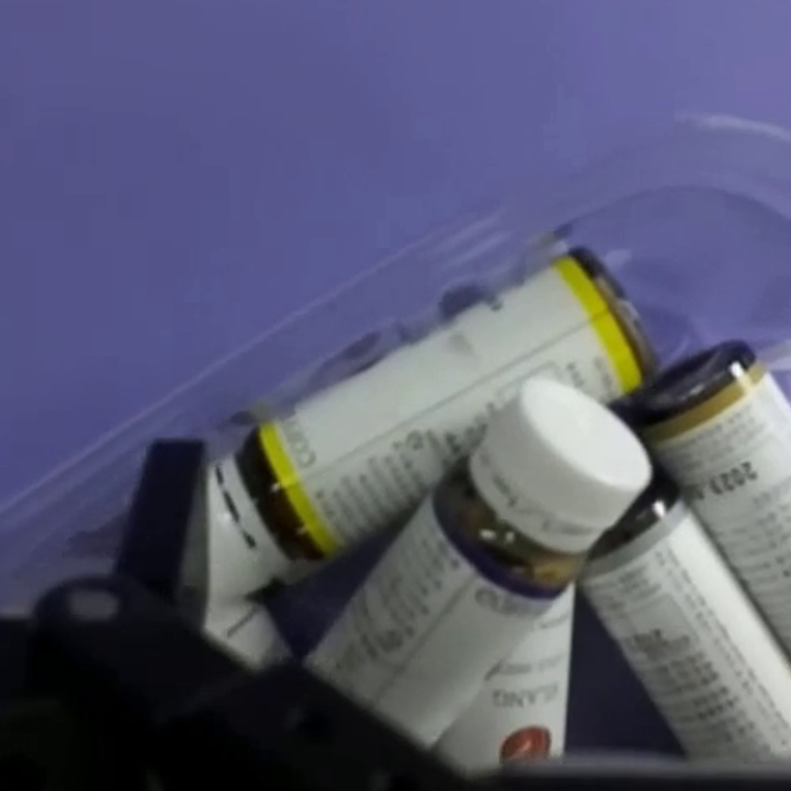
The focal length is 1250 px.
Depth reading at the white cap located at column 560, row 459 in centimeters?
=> I'd estimate 17.1 centimeters.
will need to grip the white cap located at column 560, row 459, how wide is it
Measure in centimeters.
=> Roughly 2.2 centimeters.
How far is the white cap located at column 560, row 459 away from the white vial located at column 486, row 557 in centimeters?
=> I get 1.9 centimeters.
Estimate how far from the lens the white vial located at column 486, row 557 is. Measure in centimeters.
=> About 17.9 centimeters from the camera.
